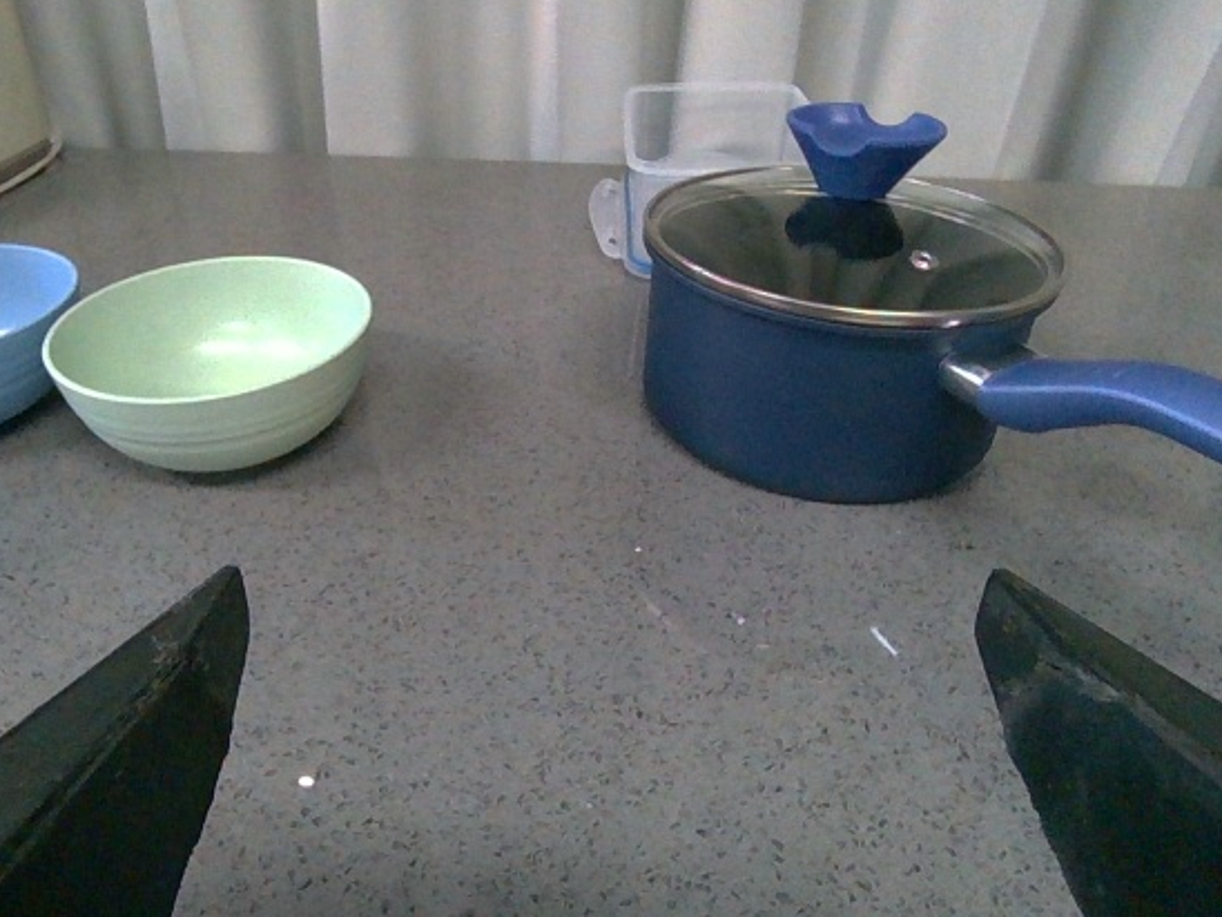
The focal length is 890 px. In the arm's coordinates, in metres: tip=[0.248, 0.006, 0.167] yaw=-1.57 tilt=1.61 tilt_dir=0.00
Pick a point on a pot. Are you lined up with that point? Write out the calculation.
Pot: pixel (841, 358)
Spot straight below the gripper: below the picture
Error right in the picture ≈ 0.107 m
Error up in the picture ≈ 0.219 m
Picture right, in the arm's axes = (cos(yaw), sin(yaw)) = (cos(-1.57), sin(-1.57)) = (0.001, -1.000)
Picture up, in the arm's axes = (-sin(yaw), cos(yaw)) = (1.000, 0.001)
Move = error right × picture right + error up × picture up = 0.107 × (0.001, -1.000) + 0.219 × (1.000, 0.001) = (0.219, -0.107) m
New position = tip + move = (0.248, 0.006) + (0.219, -0.107) = (0.467, -0.101) m
Distance to move = √(0.219² + (-0.107)²) = 0.244 m
Lined up (within 0.02 m)? 0.244 ≥ 0.02, so no
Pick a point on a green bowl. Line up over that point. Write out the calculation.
Green bowl: pixel (206, 364)
Spot straight below the gripper: below the picture
Error right in the picture ≈ -0.171 m
Error up in the picture ≈ 0.318 m
Picture right, in the arm's axes = (cos(yaw), sin(yaw)) = (cos(-1.57), sin(-1.57)) = (0.001, -1.000)
Picture up, in the arm's axes = (-sin(yaw), cos(yaw)) = (1.000, 0.001)
Move = error right × picture right + error up × picture up = -0.171 × (0.001, -1.000) + 0.318 × (1.000, 0.001) = (0.318, 0.171) m
New position = tip + move = (0.248, 0.006) + (0.318, 0.171) = (0.566, 0.177) m
Distance to move = √(0.318² + 0.171²) = 0.361 m
Lined up already (within 0.02 m)? 0.361 ≥ 0.02, so no
